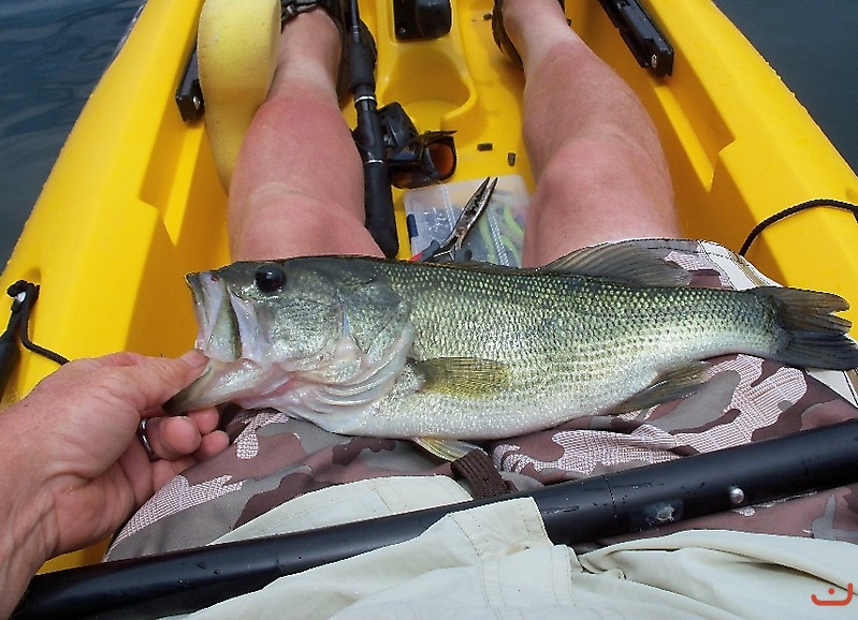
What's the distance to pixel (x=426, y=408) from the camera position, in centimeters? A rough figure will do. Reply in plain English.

Along the camera's viewing axis, pixel (x=426, y=408) is 64 cm out.

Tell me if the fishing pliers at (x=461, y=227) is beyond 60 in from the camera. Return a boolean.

false

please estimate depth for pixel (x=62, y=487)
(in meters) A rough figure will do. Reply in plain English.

Pixel (x=62, y=487) lies at roughly 0.57 m from the camera.

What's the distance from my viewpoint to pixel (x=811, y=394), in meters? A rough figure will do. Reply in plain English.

Pixel (x=811, y=394) has a depth from the camera of 0.60 m.

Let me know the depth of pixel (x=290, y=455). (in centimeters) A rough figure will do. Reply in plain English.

The z-distance from the camera to pixel (x=290, y=455) is 62 cm.

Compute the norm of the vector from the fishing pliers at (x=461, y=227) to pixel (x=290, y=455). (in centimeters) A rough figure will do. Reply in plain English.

The segment joining the fishing pliers at (x=461, y=227) and pixel (x=290, y=455) has a length of 37 cm.

